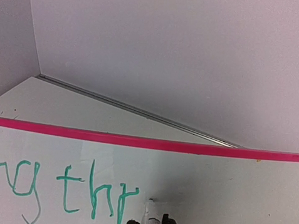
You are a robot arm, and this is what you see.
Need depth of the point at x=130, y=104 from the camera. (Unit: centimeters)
Approximately 64.5 cm
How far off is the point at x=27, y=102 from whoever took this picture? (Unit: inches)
Approximately 23.3 in
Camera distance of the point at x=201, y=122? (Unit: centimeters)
Approximately 55.6 cm
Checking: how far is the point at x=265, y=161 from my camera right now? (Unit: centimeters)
Approximately 13.7 cm
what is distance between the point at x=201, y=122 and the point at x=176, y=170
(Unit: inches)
Approximately 17.3 in
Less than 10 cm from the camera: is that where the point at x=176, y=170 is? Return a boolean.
False
